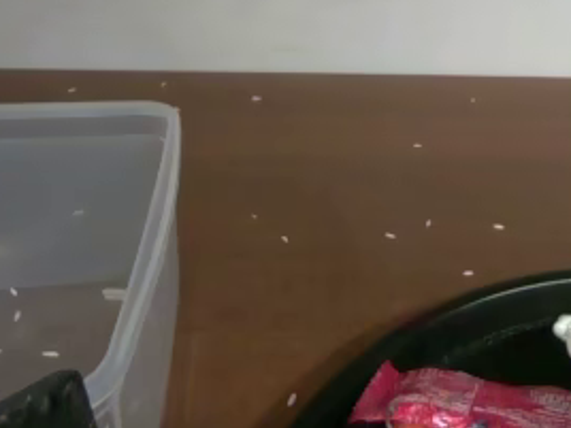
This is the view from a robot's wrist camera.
Question: pixel (113, 416) or the red wrapper at (520, 412) nearer to camera
Answer: pixel (113, 416)

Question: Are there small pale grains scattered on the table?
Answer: Yes, several.

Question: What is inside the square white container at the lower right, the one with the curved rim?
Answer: It's round and black, holding a shiny wrapped item.

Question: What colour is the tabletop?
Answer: Brown.

